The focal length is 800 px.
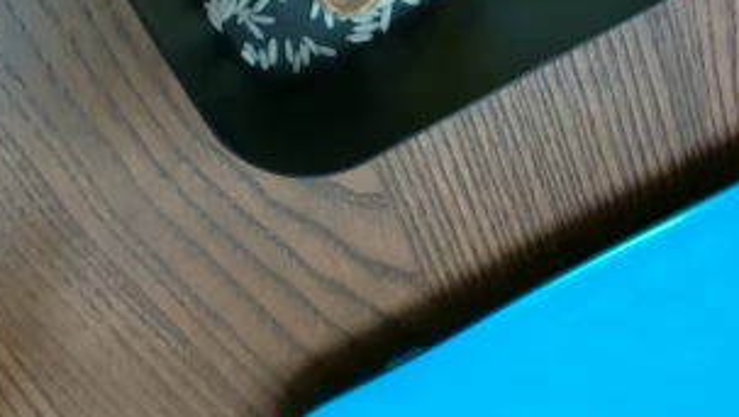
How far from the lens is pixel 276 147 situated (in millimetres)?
177

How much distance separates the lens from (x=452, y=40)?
188mm

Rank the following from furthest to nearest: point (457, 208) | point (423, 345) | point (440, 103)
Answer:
point (423, 345) > point (457, 208) > point (440, 103)

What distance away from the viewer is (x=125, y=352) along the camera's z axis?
0.758 ft

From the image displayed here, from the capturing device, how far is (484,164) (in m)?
0.227

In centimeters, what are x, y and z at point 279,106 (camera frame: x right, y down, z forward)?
(-2.3, -2.5, 19.4)

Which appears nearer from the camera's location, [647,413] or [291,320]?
[291,320]

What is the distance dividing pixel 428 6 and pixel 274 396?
0.129 m

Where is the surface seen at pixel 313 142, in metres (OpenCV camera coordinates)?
(-0.013, -0.015, 0.181)

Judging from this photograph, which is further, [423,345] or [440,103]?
[423,345]

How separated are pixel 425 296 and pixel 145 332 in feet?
0.277

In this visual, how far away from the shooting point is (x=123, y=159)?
202mm

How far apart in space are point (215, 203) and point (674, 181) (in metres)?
0.132

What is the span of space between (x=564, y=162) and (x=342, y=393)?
93mm

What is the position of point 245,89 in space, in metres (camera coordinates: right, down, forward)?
(-0.031, -0.029, 0.192)

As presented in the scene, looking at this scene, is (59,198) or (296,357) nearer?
(59,198)

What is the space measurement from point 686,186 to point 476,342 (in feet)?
0.249

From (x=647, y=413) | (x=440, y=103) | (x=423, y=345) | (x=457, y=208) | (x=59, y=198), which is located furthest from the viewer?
(x=647, y=413)

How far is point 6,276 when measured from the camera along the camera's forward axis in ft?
0.690

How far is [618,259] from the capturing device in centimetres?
24.2

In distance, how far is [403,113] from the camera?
179 millimetres

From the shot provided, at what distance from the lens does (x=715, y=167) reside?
245mm

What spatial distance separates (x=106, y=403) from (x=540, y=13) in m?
0.168
